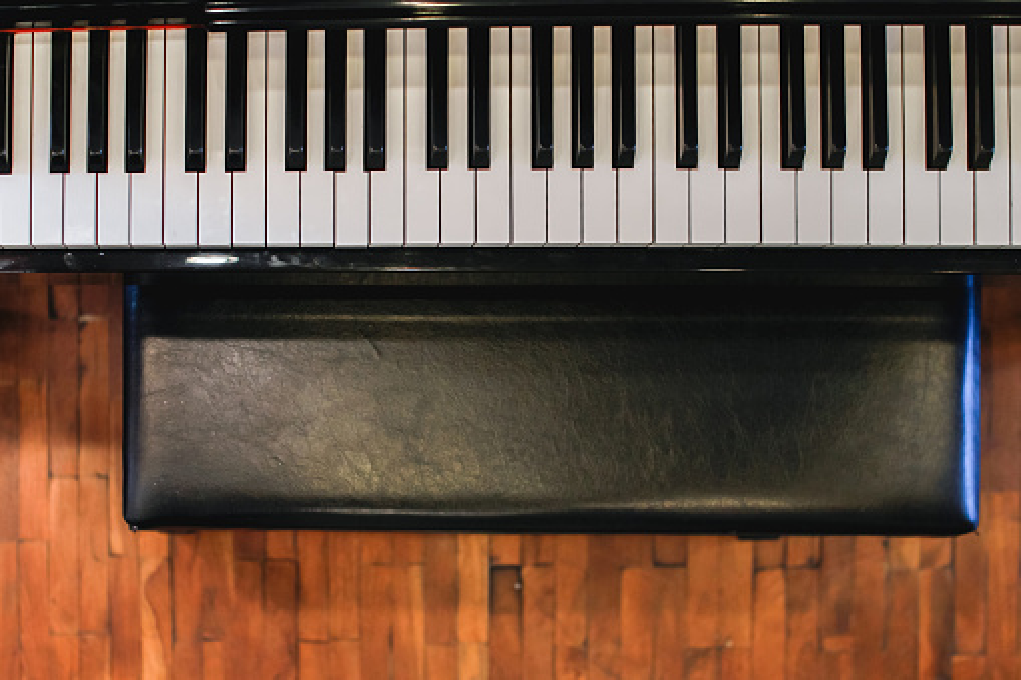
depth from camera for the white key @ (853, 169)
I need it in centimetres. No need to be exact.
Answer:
69
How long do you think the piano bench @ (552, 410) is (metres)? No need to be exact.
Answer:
0.65
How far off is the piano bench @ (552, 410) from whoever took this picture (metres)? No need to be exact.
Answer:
0.78
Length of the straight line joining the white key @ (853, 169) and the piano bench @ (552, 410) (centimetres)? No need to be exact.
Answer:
28
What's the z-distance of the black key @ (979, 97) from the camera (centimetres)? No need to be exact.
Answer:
69
